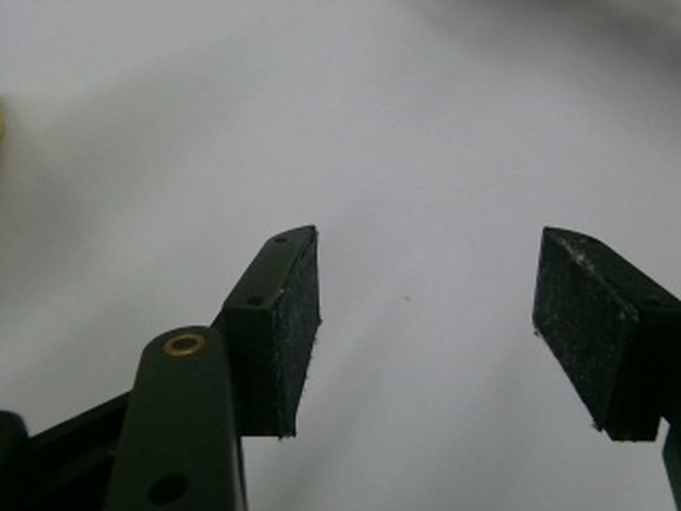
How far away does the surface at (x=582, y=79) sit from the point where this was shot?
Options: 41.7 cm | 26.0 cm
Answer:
26.0 cm
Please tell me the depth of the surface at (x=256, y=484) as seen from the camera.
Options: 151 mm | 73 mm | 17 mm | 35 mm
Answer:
151 mm
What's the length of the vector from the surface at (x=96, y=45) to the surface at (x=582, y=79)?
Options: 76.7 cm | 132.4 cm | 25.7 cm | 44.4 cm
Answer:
25.7 cm
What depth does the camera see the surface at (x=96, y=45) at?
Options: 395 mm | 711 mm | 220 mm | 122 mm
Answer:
220 mm
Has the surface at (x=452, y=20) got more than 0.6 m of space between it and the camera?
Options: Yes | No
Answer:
No
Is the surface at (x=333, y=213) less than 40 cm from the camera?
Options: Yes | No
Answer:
Yes
